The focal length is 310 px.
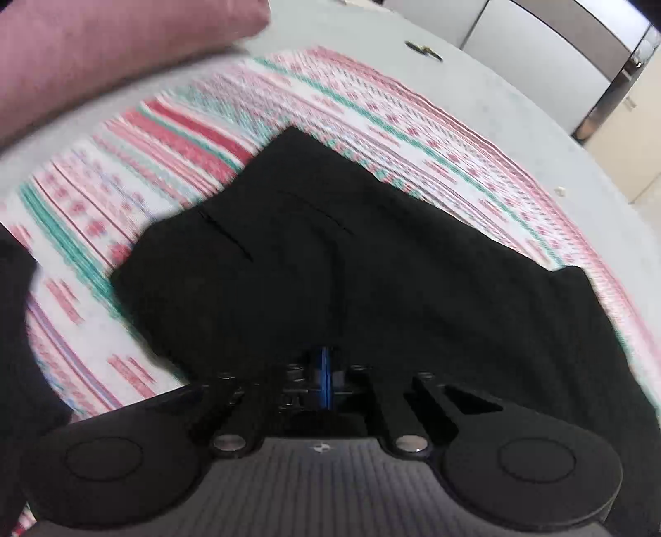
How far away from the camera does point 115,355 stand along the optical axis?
0.12m

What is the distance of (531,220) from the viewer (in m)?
0.29

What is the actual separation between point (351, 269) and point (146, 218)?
0.420ft

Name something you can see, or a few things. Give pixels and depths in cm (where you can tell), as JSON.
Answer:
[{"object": "pink pillow", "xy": [103, 54]}, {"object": "black pants", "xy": [331, 256], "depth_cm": 18.0}, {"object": "dark sleeve", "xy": [13, 331]}, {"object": "pale bed sheet", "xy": [517, 108], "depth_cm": 59.0}]

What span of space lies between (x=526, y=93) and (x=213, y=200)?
73.74 inches

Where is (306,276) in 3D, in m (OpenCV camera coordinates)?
(-0.009, -0.003, 0.170)

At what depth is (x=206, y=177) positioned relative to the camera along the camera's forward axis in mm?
183

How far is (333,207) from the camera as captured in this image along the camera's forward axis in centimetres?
19.9

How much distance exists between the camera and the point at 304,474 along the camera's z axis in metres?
0.05

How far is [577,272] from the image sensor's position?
0.26m

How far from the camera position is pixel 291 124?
23.6 centimetres

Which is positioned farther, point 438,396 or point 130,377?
point 130,377

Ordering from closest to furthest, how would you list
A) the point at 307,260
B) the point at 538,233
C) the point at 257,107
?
the point at 307,260
the point at 257,107
the point at 538,233

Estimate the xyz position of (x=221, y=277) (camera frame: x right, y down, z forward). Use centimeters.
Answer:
(-5.3, -0.2, 15.4)

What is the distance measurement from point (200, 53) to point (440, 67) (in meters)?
0.53

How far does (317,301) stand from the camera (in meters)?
0.16

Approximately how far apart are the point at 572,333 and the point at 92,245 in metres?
0.38

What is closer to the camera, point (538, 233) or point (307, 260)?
point (307, 260)
